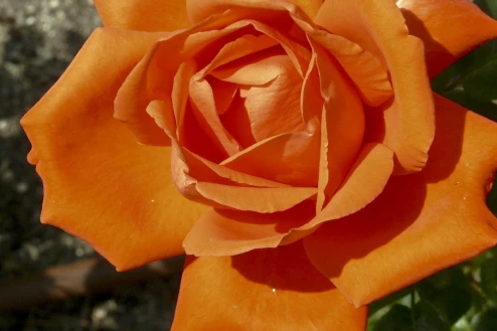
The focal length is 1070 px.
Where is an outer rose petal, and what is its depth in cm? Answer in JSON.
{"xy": [106, 161], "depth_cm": 23.7}
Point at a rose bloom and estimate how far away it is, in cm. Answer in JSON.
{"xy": [272, 125], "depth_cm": 21.8}
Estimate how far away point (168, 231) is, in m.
0.238
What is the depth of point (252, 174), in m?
0.219
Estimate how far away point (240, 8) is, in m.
0.214
